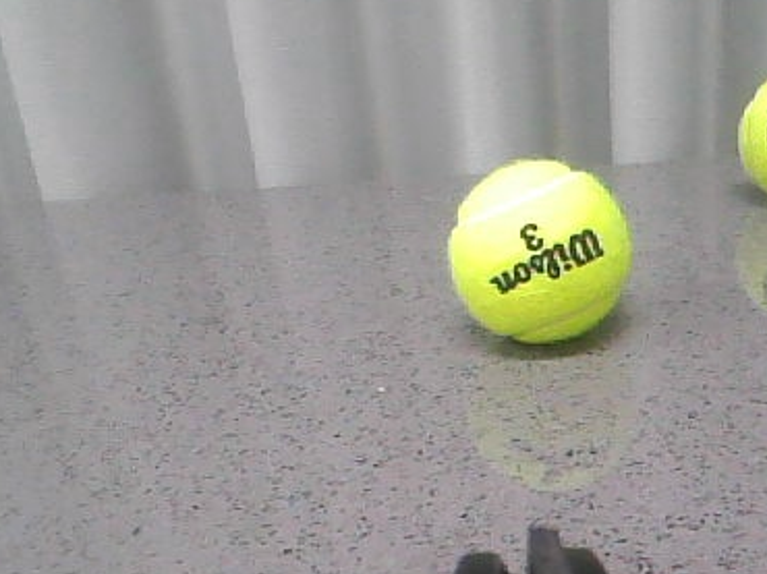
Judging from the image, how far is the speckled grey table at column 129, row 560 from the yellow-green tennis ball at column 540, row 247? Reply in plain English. distance from the speckled grey table at column 129, row 560 to the yellow-green tennis ball at column 540, row 247 is roughly 6.4 inches
